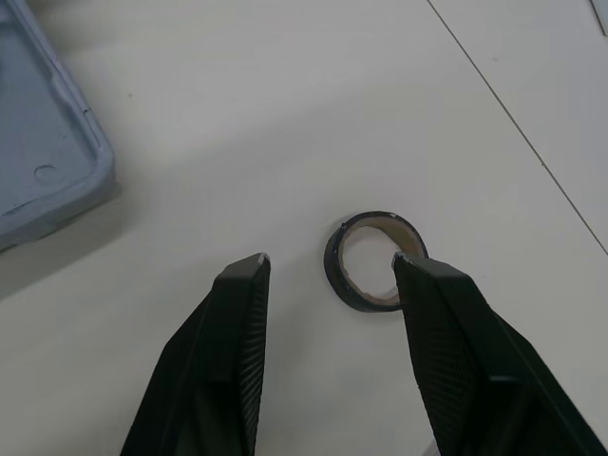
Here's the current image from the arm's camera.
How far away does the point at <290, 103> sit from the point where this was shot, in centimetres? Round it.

18

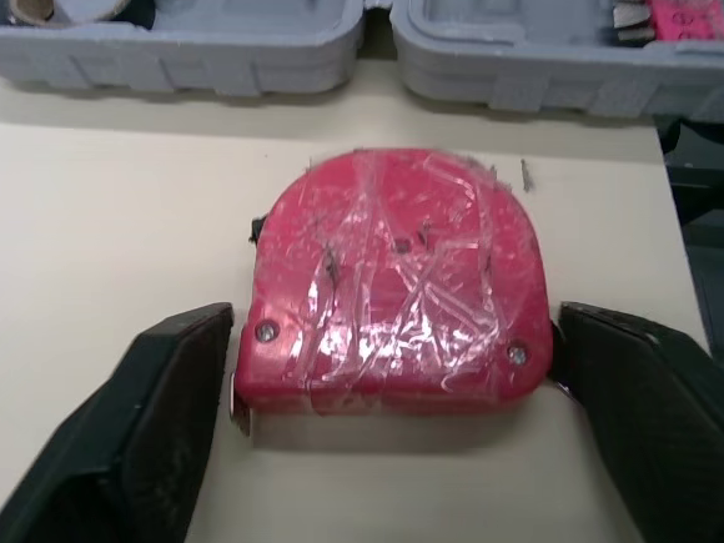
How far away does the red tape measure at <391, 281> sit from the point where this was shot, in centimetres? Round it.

9

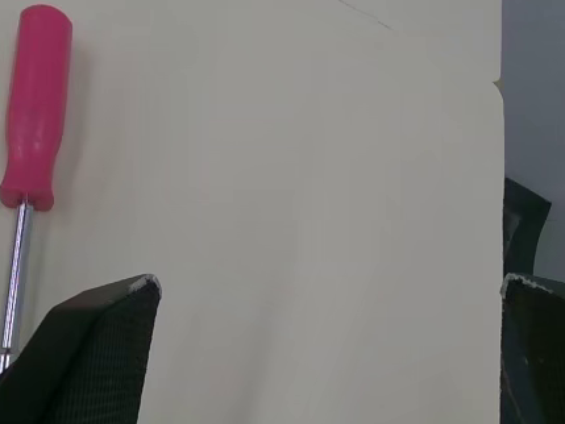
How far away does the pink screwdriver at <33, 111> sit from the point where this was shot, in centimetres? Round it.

20

